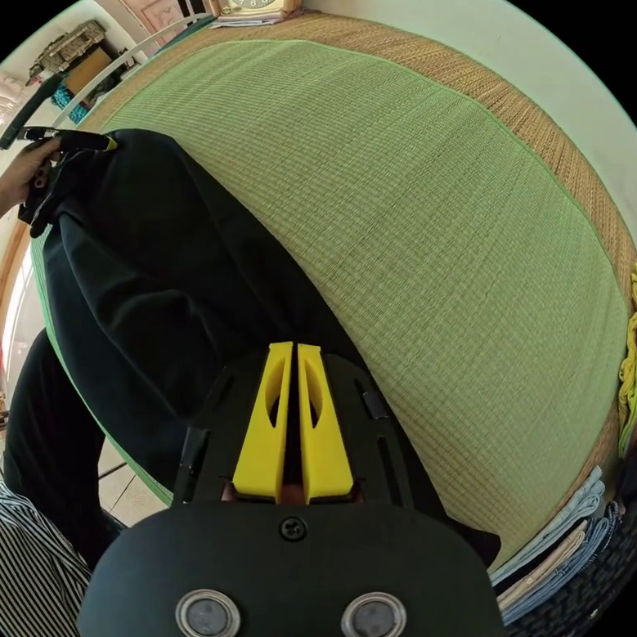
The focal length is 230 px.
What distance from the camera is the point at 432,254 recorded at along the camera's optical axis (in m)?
0.168

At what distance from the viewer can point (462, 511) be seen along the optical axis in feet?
0.454

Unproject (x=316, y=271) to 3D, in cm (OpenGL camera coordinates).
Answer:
(-0.2, 3.5, -17.0)

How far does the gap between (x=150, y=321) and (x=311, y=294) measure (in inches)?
5.21

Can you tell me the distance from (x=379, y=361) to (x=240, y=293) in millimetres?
114

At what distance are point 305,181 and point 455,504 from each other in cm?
31.1

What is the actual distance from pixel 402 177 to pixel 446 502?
0.281 meters

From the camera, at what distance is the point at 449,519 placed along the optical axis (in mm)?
136

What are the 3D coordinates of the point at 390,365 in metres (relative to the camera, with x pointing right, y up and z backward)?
(0.053, -0.033, -0.160)

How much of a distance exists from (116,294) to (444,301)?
0.273 meters

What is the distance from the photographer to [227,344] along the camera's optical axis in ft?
0.517

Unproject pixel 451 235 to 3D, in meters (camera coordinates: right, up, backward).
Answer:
(0.110, 0.070, -0.168)

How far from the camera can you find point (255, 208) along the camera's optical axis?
0.592 feet

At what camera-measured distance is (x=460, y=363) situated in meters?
0.157

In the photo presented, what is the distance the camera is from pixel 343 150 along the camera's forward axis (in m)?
0.182

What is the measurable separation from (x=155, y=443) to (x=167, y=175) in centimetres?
26.7

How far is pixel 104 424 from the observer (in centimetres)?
14.7

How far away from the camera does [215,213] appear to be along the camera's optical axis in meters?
0.176
